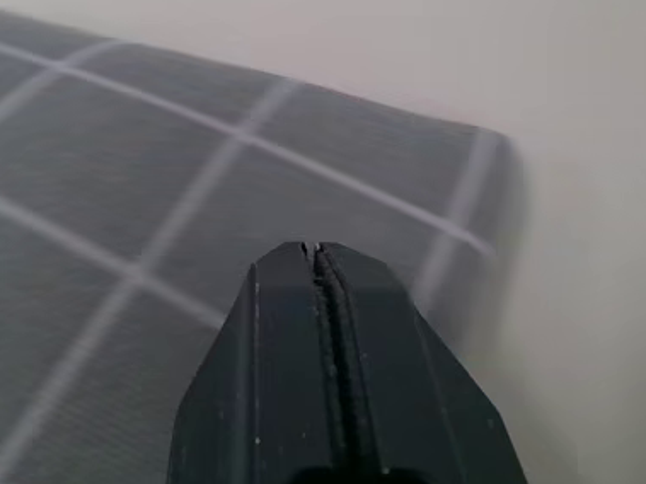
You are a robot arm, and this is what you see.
What distance separates the surface at (622, 350) from the camera?
11.3 centimeters

From this vantage point, how far off is the grid fabric near (11, 210)?
10.6 centimeters

Length of the straight line joining the surface at (195, 302) and the grid fabric near (11, 210)?
3.6 centimeters

ok so the surface at (169, 368) and the surface at (399, 218), which one is further away from the camera in this shot
the surface at (399, 218)

